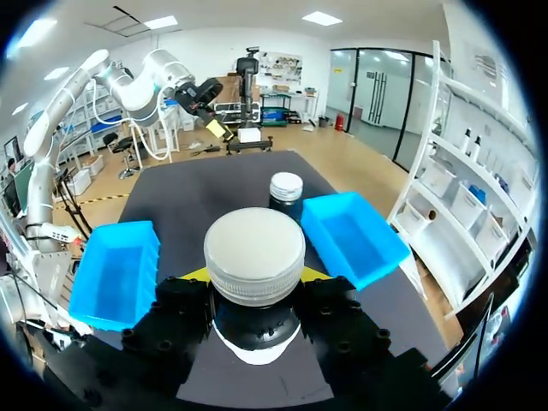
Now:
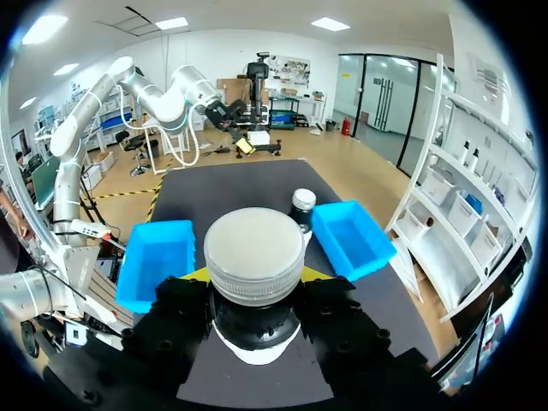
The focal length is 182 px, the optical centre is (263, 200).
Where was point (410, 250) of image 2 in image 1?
[411, 245]
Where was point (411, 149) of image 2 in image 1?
[406, 143]
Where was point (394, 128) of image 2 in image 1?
[388, 123]
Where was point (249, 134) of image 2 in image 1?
[240, 131]
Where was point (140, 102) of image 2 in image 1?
[113, 94]
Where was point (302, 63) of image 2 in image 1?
[294, 59]
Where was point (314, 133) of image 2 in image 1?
[307, 129]
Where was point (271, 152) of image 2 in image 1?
[263, 149]
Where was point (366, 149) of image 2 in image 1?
[360, 144]
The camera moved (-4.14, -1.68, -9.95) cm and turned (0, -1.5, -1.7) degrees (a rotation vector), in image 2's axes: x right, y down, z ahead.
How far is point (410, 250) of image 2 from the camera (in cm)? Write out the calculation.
Match in image 1: (411, 245)
Lens distortion: too large to triangulate
Depth: about 117.7 cm
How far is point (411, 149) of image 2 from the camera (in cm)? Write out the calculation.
Match in image 1: (406, 143)
Lens distortion: too large to triangulate
Depth: about 246.6 cm
